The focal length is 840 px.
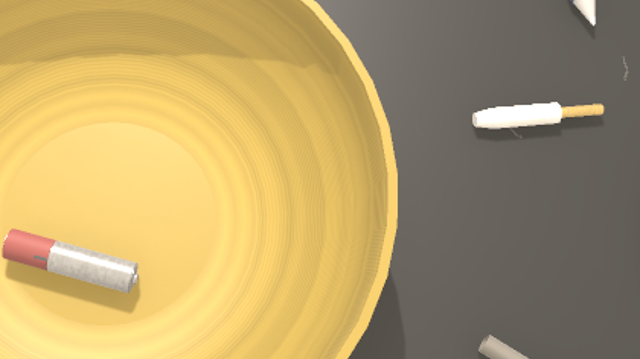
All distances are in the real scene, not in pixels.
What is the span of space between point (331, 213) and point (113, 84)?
0.095 m

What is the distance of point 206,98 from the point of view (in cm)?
30.3

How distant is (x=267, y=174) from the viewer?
0.968 ft

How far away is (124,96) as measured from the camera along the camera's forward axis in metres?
0.302

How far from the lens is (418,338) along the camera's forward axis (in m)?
0.292

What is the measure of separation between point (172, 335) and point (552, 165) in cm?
15.4

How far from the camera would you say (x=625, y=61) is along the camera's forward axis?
1.111 feet

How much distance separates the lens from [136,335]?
0.276m

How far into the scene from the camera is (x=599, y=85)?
13.13 inches

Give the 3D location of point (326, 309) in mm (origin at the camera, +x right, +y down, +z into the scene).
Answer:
(2, 41, 262)

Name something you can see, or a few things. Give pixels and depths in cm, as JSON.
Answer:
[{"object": "battery", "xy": [70, 260], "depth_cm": 27.1}, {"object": "bowl", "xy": [95, 146], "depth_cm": 29.6}, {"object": "plug", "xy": [531, 114], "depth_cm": 31.7}]

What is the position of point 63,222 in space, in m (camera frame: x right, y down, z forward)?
(-0.089, 0.015, 0.285)

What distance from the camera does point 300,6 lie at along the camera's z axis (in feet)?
0.899
